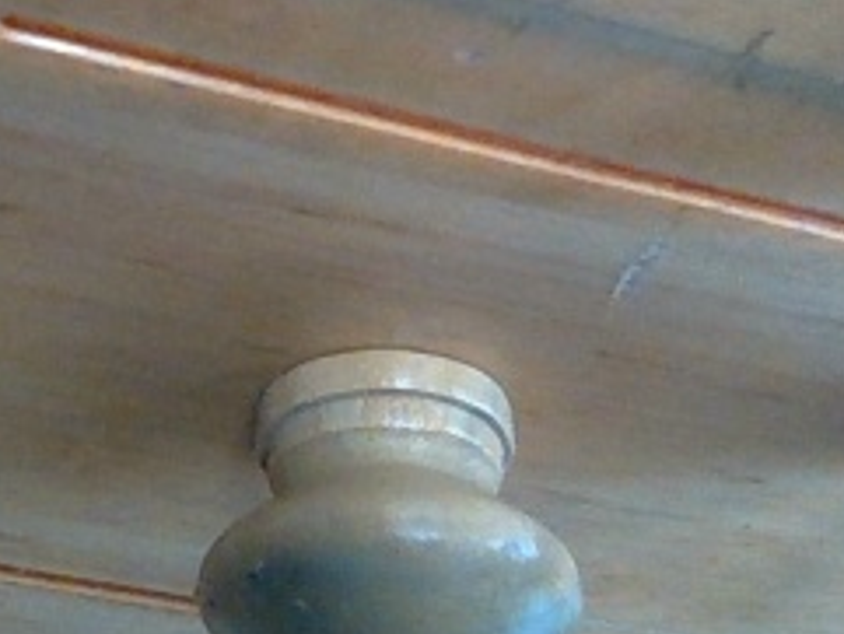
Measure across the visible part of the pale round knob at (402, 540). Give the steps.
Real size: about 2.2 cm
Edge pixels: (270, 493), (583, 605)
Apparent size = sqrt((583 - 270)^2 + (605 - 493)^2) = 332 px
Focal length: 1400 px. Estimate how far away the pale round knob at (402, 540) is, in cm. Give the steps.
Depth = focal length * real size / apparent size = 1400 * 2.2 / 332 = 9.3 cm
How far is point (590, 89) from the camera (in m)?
0.077
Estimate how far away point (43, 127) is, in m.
0.081
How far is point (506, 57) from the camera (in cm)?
7.5
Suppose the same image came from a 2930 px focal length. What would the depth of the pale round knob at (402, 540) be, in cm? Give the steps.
Depth = focal length * real size / apparent size = 2930 * 2.2 / 332 = 19.4 cm
